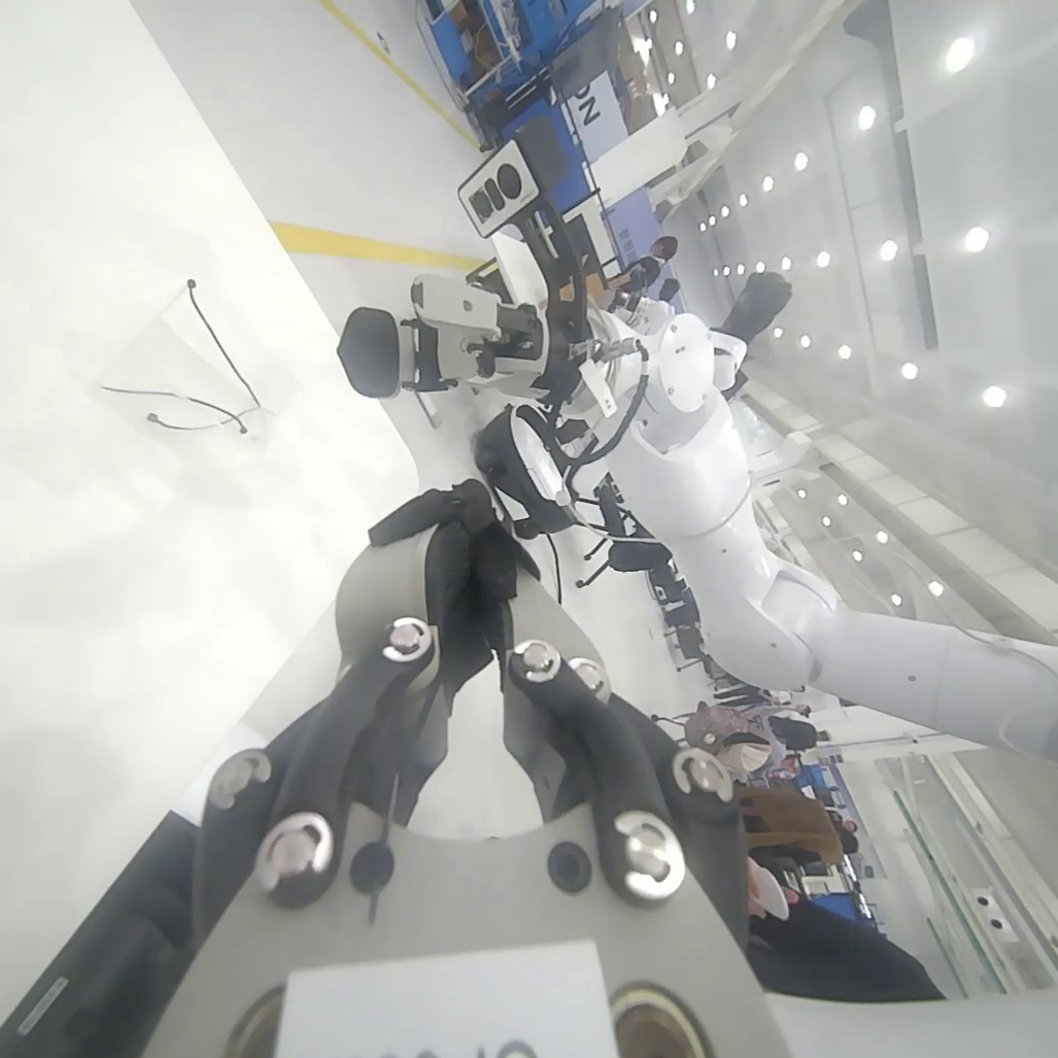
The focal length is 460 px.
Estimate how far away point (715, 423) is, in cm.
37.2
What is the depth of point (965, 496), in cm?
469.5
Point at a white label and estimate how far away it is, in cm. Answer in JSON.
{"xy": [514, 1018], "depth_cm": 4.6}
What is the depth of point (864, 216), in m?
4.678
